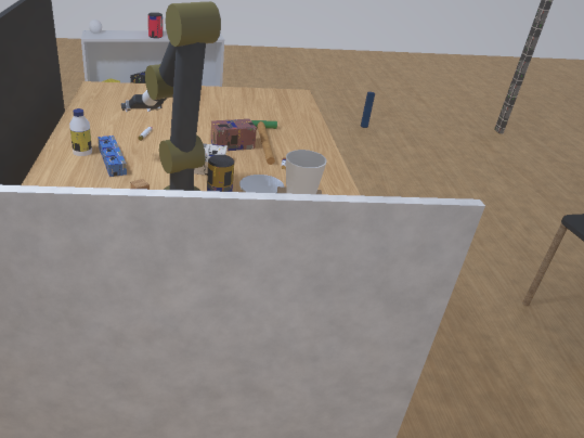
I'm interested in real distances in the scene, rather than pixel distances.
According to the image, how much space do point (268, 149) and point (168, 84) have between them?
0.462 m

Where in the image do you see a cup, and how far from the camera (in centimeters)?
(303, 176), 116.9 centimeters

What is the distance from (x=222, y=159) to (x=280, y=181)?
200 mm

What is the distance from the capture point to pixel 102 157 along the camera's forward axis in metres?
1.476

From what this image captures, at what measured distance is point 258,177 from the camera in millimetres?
1440

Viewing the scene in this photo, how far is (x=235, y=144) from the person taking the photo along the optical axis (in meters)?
1.604

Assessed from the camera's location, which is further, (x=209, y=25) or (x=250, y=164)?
(x=250, y=164)

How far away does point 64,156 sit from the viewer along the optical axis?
145.9 cm

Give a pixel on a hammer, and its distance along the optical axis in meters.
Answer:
(264, 138), 1.655 meters

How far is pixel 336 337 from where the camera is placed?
100.6 cm

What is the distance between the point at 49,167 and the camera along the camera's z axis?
1.396 meters

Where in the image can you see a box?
(234, 133)

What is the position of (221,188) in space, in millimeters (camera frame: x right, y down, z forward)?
(-175, -77, 1294)

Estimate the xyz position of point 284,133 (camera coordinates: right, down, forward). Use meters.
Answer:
(-0.027, -0.285, 1.762)

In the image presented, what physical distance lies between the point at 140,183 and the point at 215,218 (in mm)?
562

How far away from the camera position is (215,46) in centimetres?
280.9

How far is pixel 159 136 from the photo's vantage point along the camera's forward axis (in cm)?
164.5

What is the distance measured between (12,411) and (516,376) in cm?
181.1

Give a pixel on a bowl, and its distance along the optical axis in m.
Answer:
(260, 183), 1.438 m

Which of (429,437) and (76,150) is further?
(429,437)

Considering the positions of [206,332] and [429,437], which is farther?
[429,437]
